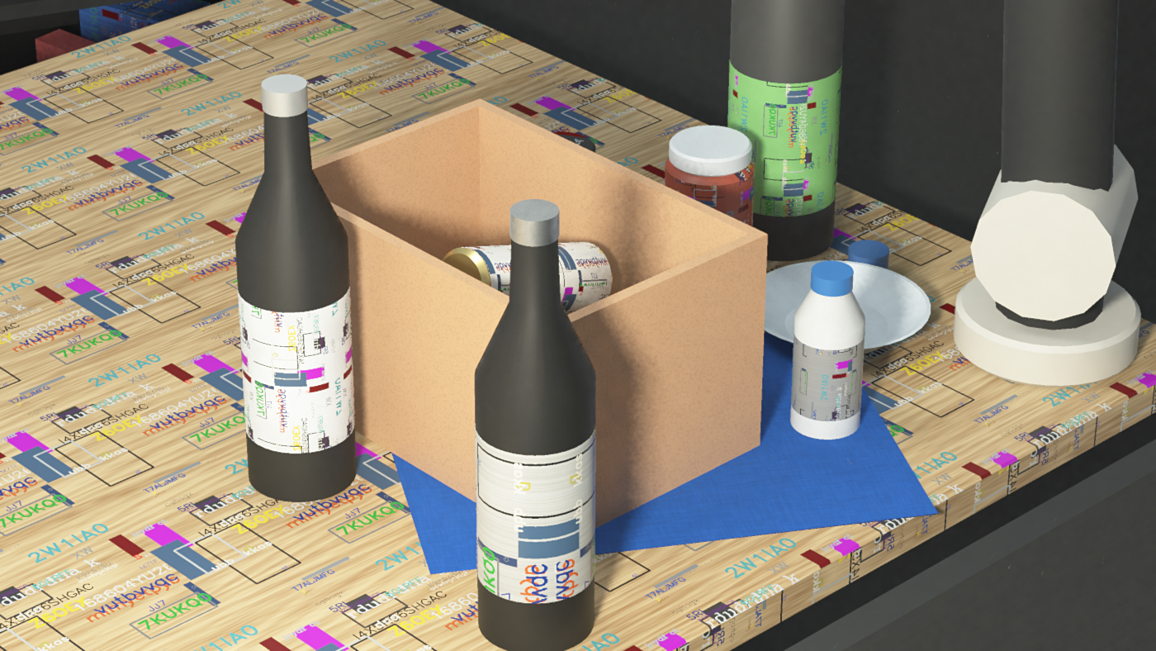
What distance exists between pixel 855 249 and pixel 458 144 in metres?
0.335

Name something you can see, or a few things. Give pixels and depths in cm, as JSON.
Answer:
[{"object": "bottle", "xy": [535, 455], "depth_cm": 191.1}]

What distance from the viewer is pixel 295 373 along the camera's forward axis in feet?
6.866

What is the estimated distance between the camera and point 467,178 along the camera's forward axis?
7.638 ft

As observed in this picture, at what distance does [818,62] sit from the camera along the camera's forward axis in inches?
93.68

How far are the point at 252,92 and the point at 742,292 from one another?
2.449 feet

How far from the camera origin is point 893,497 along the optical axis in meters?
2.149

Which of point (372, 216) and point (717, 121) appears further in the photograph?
point (717, 121)

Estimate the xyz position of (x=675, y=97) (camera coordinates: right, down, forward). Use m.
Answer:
(0.092, -0.214, 2.892)

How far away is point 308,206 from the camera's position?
6.735ft

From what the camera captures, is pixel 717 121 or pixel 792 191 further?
pixel 717 121

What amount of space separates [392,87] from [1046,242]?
2.397 ft

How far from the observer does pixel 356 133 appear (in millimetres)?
2660

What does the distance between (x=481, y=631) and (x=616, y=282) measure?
0.353m

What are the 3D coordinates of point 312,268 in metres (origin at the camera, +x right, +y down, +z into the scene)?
(-0.177, -0.038, 2.058)

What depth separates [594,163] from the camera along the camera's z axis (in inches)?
87.71

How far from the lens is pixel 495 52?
9.219ft

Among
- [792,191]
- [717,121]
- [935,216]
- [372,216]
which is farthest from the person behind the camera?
[717,121]
